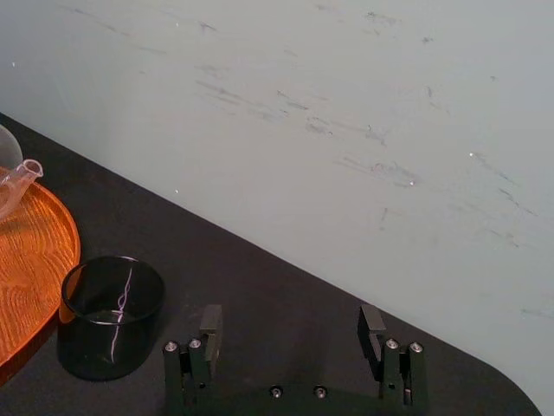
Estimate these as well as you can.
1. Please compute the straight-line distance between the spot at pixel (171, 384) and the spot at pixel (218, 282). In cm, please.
22.5
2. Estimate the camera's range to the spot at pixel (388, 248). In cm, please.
40.2
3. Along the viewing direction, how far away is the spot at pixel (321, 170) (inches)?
15.5
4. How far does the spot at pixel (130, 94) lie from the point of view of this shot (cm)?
43.5
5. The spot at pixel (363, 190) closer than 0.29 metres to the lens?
no
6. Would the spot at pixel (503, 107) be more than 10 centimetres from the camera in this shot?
yes
